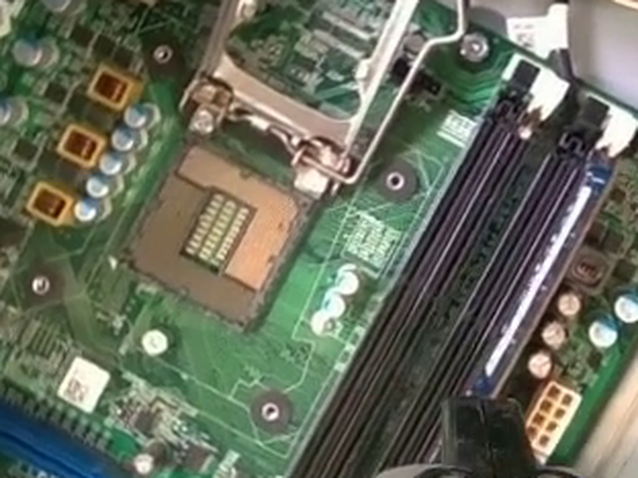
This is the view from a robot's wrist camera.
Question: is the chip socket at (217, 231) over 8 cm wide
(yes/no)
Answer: no

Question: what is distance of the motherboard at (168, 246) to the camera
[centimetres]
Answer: 22.6 cm

